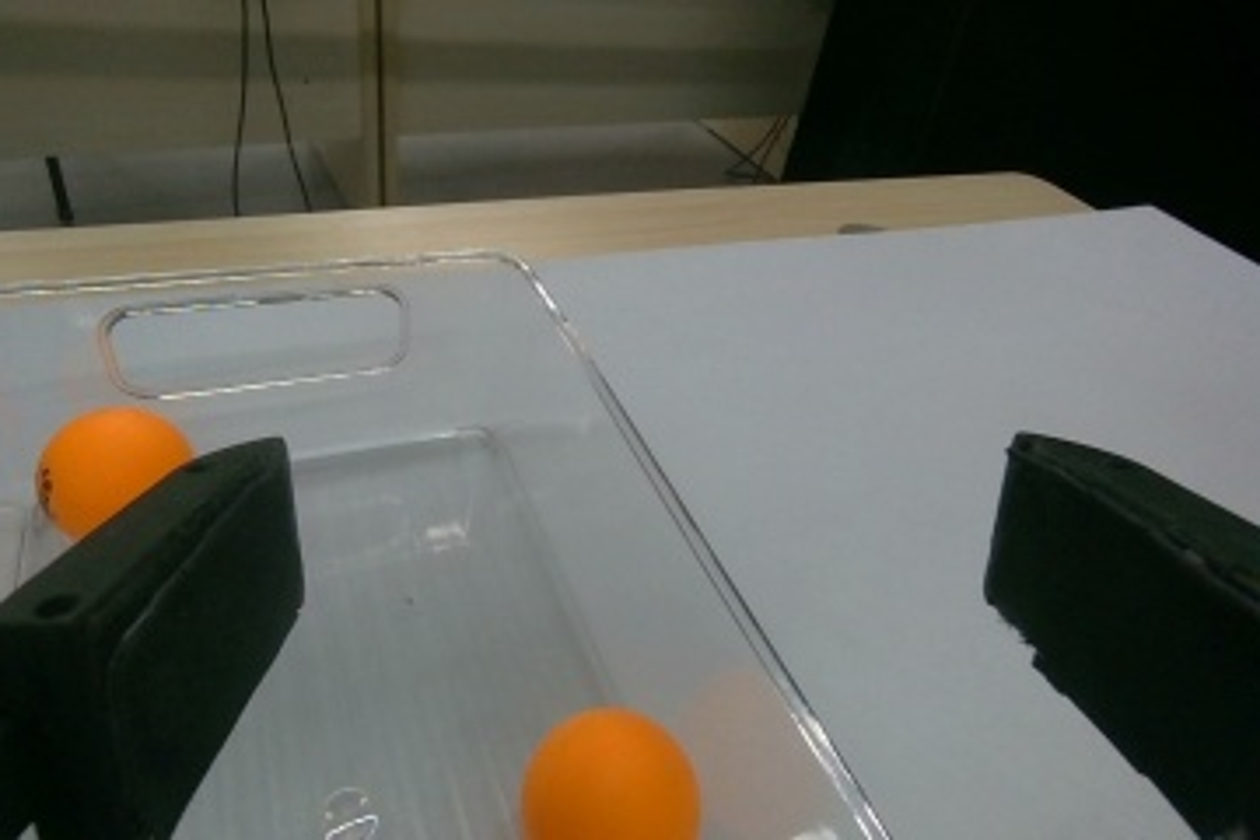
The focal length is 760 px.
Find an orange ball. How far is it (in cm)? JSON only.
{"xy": [610, 778], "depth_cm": 16.2}
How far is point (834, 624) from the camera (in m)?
0.25
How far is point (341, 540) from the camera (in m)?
0.24
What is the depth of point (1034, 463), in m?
0.08
